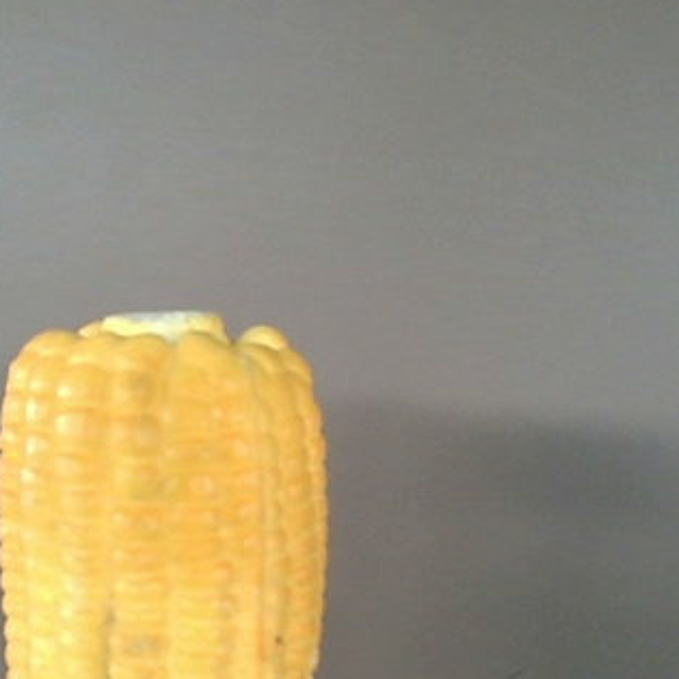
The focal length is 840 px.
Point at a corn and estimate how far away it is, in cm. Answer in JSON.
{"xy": [163, 500], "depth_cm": 11.4}
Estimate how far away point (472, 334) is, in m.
0.32
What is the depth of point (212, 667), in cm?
11.9
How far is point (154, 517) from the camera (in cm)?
11.4
